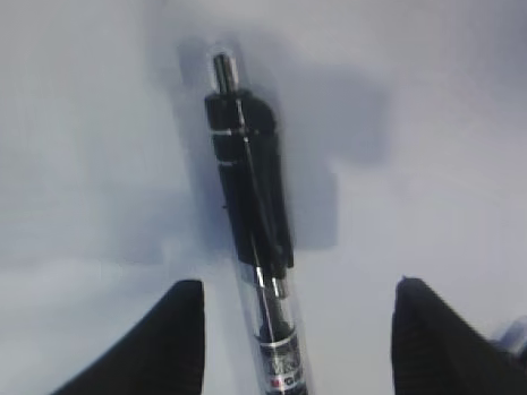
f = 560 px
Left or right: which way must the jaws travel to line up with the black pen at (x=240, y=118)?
left
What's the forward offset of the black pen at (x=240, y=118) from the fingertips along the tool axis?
~0.024 m
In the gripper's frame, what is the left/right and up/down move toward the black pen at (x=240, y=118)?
left 0.013 m, then up 0.038 m
